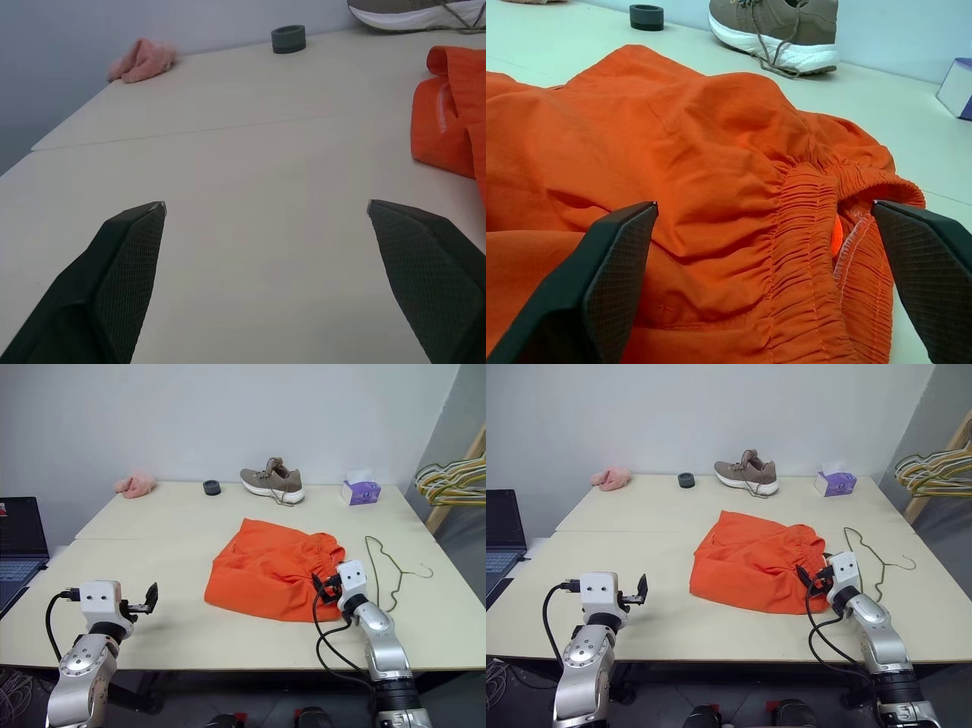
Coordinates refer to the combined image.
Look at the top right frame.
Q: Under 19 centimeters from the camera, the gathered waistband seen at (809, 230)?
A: Yep.
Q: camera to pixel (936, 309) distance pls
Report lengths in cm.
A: About 7.0 centimeters.
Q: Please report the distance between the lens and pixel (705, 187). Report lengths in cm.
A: About 14.5 centimeters.
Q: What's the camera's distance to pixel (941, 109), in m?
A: About 0.462 meters.
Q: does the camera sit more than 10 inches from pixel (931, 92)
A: Yep.
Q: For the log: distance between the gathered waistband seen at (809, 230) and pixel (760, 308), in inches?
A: About 1.5 inches.
